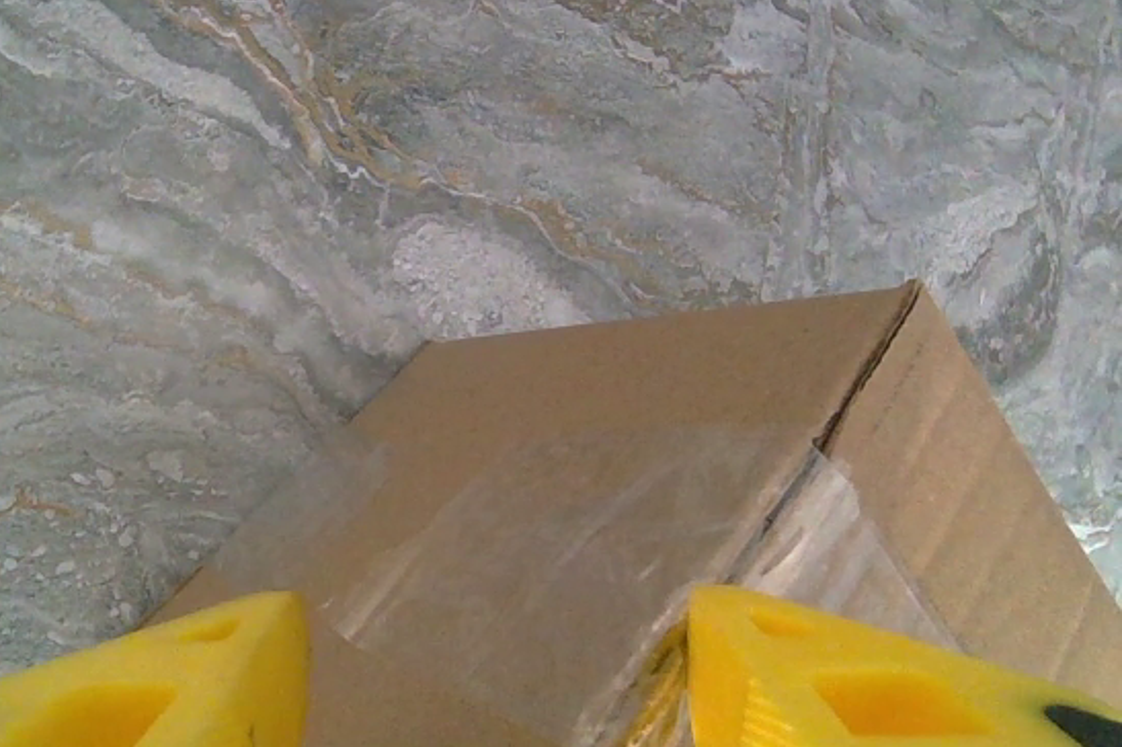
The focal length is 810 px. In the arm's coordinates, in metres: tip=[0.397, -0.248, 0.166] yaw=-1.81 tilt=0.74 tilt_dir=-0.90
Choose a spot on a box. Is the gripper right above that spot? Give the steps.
Box: at (837, 421)
Where the gripper would land: (222, 508)
Gap right in the picture: about 0.045 m
Gap up in the picture: about 0.024 m
Picture right, in the arm's axes = (cos(yaw), sin(yaw)) = (cos(-1.81), sin(-1.81)) = (-0.237, -0.972)
Picture up, in the arm's axes = (-sin(yaw), cos(yaw)) = (0.972, -0.237)
Move = gap right * picture right + gap up * picture up = 0.045 * (-0.237, -0.972) + 0.024 * (0.972, -0.237) = (0.013, -0.049) m
Target = tip + move = (0.397, -0.248) + (0.013, -0.049) = (0.410, -0.297) m
Distance to move = sqrt(0.013^2 + (-0.049)^2) = 0.051 m
Lined up (within 0.02 m)? 0.051 >= 0.02, so no
